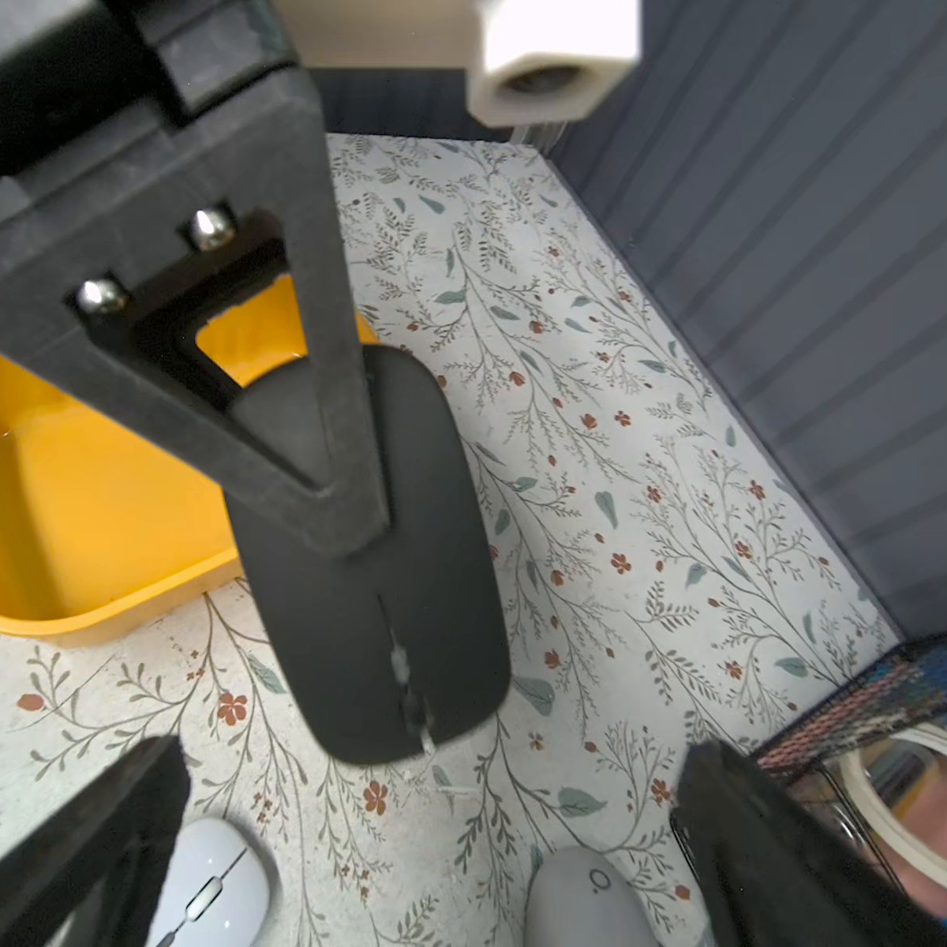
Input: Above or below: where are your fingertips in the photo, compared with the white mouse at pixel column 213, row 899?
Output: The fingertips appear above the white mouse at pixel column 213, row 899 in the photo.
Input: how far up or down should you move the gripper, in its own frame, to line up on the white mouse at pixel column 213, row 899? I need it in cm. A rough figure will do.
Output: For the arm to point straight at the white mouse at pixel column 213, row 899, its up/down shift in the tool frame is 17 cm down.
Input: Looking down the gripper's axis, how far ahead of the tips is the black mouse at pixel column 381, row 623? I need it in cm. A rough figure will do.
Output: About 4 cm.
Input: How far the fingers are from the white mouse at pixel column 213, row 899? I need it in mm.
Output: Around 203 mm to the white mouse at pixel column 213, row 899.
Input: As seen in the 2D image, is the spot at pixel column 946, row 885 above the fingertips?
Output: No.
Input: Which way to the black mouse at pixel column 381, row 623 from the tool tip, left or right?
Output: My answer: left.
